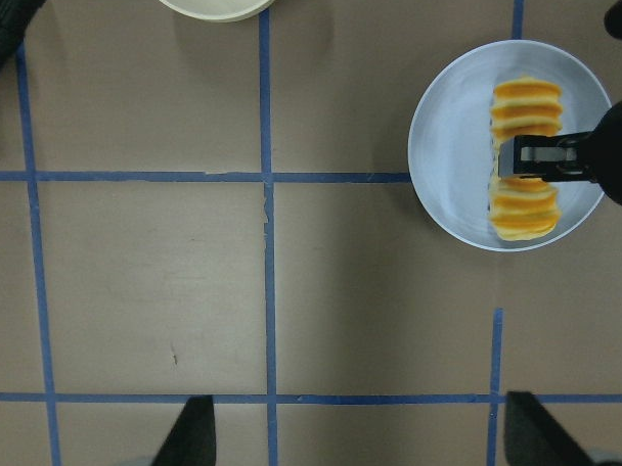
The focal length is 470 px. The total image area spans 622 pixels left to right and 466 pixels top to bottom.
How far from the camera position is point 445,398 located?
1.681 feet

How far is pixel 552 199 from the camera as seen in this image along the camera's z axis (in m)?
0.439

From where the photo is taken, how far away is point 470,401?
1.681 feet

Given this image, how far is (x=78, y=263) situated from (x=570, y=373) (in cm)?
53.6

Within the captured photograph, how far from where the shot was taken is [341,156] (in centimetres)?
47.8

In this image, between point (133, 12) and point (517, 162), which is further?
point (133, 12)

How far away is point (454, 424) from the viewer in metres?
0.516

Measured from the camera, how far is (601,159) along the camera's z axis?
0.291 meters

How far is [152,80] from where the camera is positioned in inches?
18.53

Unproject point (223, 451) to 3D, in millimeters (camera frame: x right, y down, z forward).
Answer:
(-97, 242, 526)

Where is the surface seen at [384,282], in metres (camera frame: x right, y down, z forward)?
(0.077, 0.052, 0.496)

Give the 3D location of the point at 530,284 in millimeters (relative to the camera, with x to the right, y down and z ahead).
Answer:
(230, 54, 493)

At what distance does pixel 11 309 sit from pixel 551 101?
22.70 inches

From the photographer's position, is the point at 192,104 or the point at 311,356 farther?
the point at 311,356

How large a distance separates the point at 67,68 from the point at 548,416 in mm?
506

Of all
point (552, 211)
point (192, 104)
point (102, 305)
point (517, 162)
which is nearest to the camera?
point (517, 162)

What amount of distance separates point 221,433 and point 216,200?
25.7 cm

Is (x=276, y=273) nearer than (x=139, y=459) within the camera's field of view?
Yes

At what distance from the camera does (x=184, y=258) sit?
0.496 meters

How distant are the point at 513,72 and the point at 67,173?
455 mm

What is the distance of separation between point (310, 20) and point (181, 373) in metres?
0.387

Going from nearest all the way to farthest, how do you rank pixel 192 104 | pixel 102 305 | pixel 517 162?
pixel 517 162
pixel 192 104
pixel 102 305

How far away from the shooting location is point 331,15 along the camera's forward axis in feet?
1.504
